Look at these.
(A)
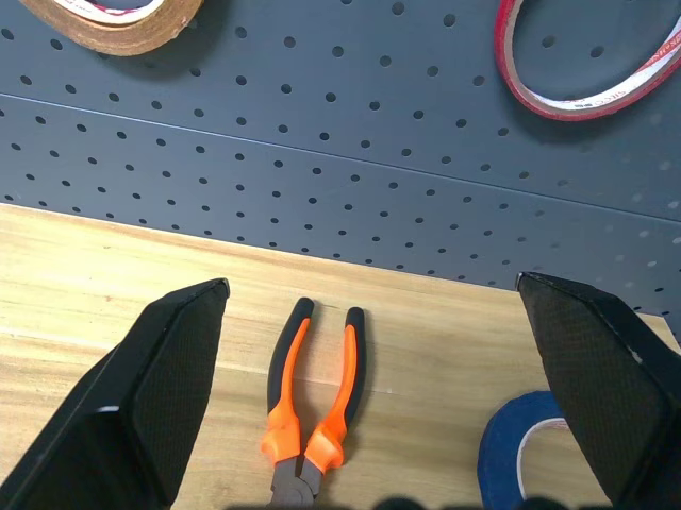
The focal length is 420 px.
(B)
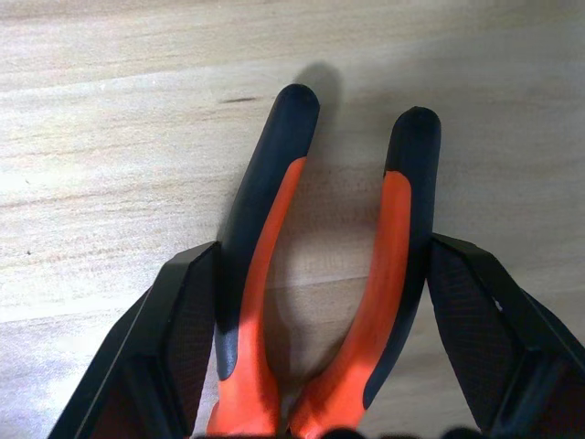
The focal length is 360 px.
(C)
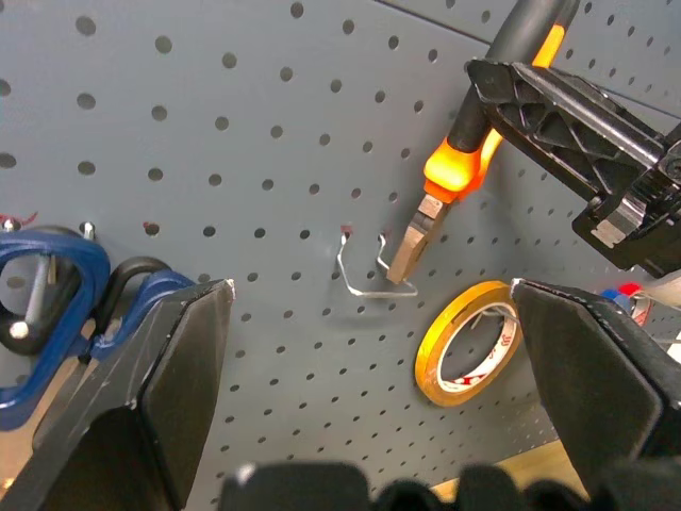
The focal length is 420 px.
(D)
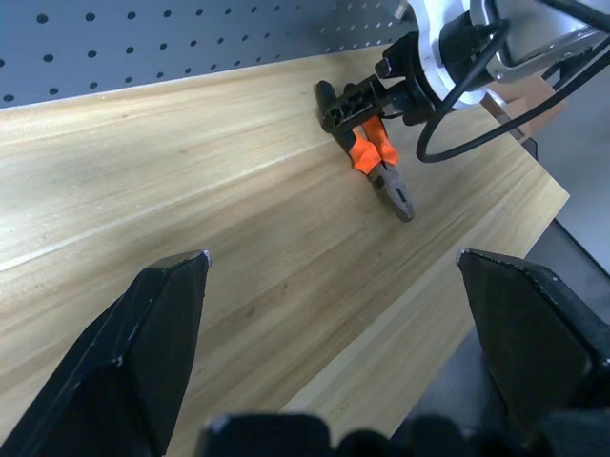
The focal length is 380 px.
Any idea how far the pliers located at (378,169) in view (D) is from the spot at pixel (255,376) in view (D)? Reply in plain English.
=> Measured in 3D, the distance from the pliers located at (378,169) in view (D) to the spot at pixel (255,376) in view (D) is 8.0 inches.
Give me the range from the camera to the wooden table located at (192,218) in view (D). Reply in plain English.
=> The picture puts the wooden table located at (192,218) in view (D) at a depth of 10.0 inches.
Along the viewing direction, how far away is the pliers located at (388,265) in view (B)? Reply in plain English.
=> Along the camera's viewing axis, the pliers located at (388,265) in view (B) is 3.6 inches out.
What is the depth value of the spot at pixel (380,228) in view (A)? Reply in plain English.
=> By my estimate, the spot at pixel (380,228) in view (A) is 11.6 inches from the camera.
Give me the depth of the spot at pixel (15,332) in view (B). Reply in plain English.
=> By my estimate, the spot at pixel (15,332) in view (B) is 4.3 inches from the camera.
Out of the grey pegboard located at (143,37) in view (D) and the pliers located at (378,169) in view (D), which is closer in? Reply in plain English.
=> Of the grey pegboard located at (143,37) in view (D) and the pliers located at (378,169) in view (D), the lower depth value goes to the grey pegboard.
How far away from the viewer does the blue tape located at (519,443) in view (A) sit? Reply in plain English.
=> By my estimate, the blue tape located at (519,443) in view (A) is 9.1 inches from the camera.
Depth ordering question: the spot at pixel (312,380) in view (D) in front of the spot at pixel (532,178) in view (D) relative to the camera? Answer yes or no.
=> yes
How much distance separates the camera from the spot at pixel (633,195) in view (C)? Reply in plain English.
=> The spot at pixel (633,195) in view (C) sits 5.1 inches from the camera.
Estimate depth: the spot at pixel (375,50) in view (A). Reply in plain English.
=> By my estimate, the spot at pixel (375,50) in view (A) is 8.3 inches from the camera.
